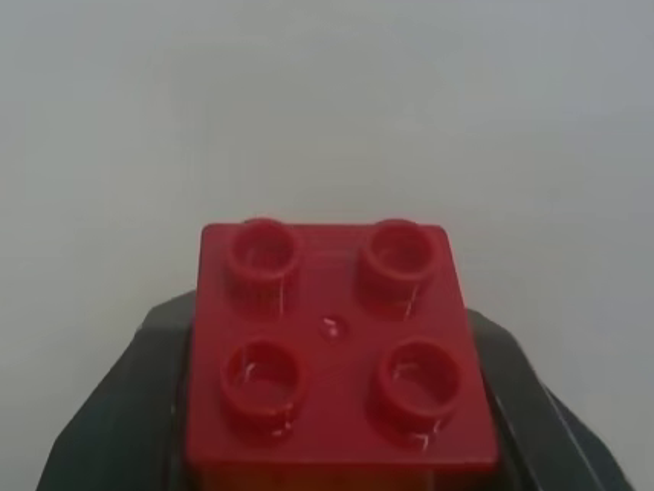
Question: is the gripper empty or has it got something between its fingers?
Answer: it's got a red toy block between its fingers.

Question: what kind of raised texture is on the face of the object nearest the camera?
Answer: it has four round, hollow studs set out in a two by two grid.

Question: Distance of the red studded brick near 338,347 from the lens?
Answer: 2.7 inches

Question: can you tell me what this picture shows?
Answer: a red toy building block with round studs sits between two dark gripper fingers, with a plain pale grey surface behind it.

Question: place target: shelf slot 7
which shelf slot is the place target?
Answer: it's shelf slot 7.

